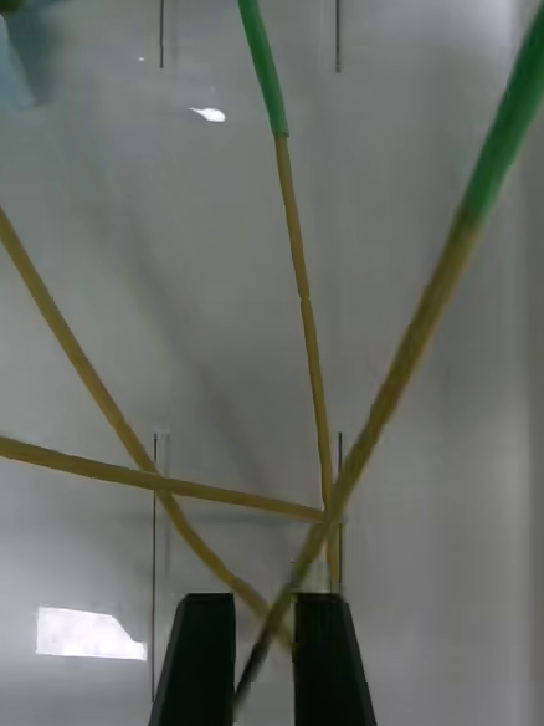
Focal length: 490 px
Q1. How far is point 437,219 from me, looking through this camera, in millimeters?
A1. That's 142 millimeters.

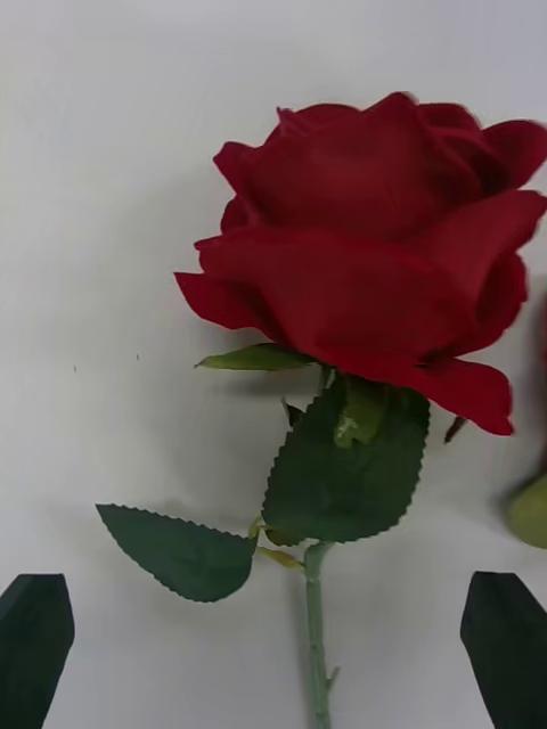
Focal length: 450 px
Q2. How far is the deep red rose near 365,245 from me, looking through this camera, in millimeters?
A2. That's 78 millimeters.

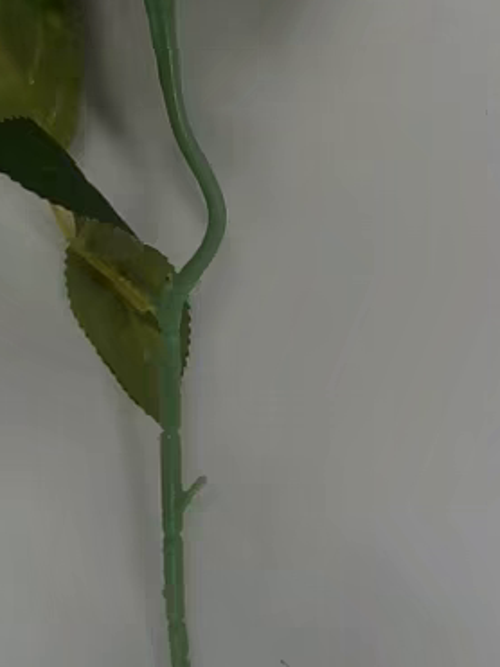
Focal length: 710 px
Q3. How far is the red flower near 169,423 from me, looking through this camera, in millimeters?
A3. That's 193 millimeters.

